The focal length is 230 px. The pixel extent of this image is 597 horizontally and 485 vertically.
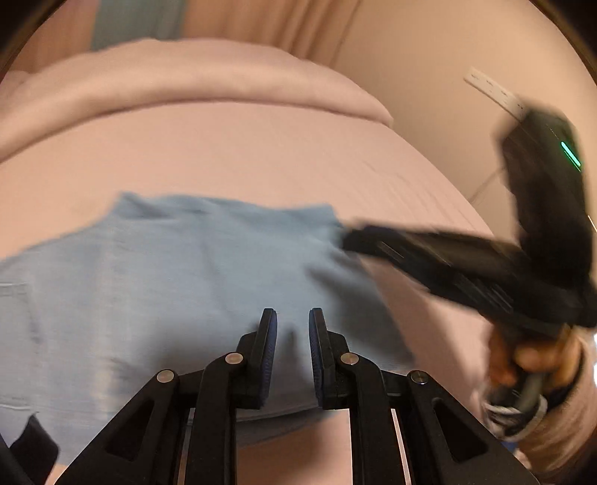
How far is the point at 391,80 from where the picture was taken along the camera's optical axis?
81.5 cm

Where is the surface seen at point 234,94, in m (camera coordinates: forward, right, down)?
(0.384, -0.132, -0.337)

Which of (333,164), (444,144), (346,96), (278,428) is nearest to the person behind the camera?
(278,428)

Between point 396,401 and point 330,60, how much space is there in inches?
64.54

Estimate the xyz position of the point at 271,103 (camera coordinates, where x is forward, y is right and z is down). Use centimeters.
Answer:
(44.2, -5.8, -34.5)

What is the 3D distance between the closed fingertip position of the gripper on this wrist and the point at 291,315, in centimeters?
4.1

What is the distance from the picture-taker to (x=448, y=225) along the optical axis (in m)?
0.354

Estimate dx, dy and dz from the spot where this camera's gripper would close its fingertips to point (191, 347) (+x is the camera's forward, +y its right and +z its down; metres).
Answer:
(0.002, -0.071, 0.027)

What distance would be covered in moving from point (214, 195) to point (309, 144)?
21.5 centimetres

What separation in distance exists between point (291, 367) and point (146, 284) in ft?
0.398

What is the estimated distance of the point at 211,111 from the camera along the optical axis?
34.2cm

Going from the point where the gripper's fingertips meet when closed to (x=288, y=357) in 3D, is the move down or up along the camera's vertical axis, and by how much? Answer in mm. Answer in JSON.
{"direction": "down", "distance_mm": 37}

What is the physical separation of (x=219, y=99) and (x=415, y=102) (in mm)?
873

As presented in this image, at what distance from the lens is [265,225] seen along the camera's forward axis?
0.211 metres

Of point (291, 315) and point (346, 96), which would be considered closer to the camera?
point (291, 315)

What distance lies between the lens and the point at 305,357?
15.1 centimetres

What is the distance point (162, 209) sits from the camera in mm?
181

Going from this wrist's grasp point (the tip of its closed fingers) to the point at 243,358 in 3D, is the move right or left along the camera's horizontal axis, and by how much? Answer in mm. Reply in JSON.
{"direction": "left", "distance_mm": 19}

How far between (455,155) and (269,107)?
758 mm

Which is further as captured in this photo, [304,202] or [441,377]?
[304,202]

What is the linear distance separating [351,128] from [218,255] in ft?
1.573

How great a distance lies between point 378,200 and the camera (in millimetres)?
329

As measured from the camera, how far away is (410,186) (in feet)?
1.319

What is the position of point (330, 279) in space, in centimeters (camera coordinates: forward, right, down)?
(20.2, 3.0, 2.2)

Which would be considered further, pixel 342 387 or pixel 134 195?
pixel 134 195

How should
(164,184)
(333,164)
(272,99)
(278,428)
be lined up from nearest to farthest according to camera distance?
(278,428) < (164,184) < (333,164) < (272,99)

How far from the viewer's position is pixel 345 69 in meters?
1.024
